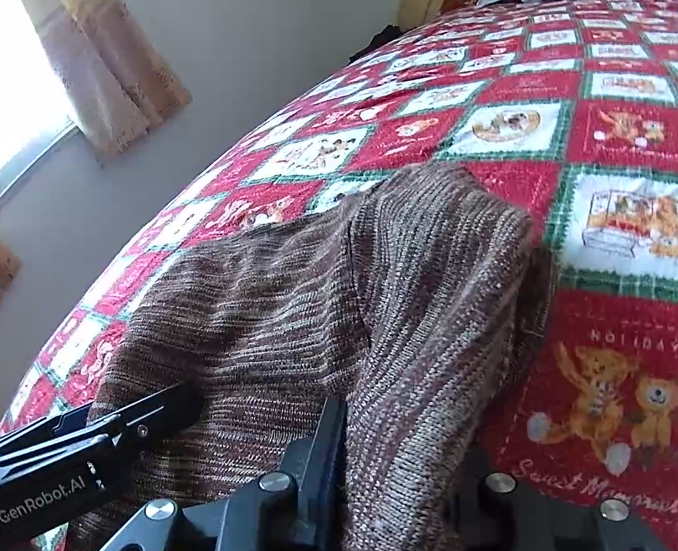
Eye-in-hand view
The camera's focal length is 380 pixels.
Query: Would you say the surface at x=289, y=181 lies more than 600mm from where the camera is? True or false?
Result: false
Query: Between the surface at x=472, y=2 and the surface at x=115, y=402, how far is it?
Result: 1671mm
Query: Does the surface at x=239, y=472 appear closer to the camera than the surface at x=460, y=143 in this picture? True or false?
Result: true
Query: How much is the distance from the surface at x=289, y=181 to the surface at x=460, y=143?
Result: 173mm
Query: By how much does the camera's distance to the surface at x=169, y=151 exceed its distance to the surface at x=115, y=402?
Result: 1130mm
